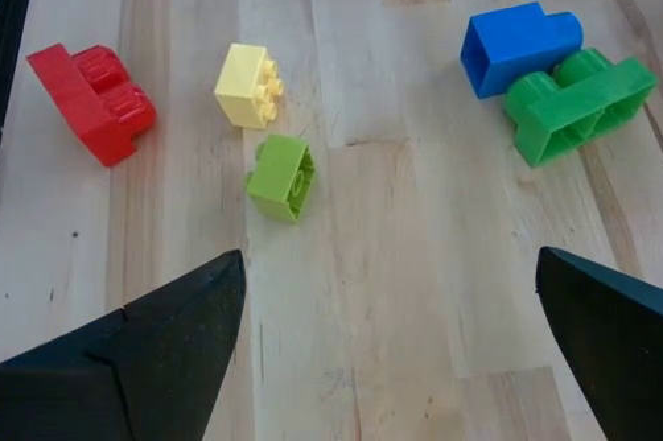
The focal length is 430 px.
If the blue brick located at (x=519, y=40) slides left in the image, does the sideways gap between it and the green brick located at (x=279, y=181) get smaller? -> yes
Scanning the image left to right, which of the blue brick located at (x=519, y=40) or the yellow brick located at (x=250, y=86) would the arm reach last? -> the blue brick
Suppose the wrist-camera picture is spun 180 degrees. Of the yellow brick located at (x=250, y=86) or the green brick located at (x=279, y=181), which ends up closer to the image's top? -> the green brick
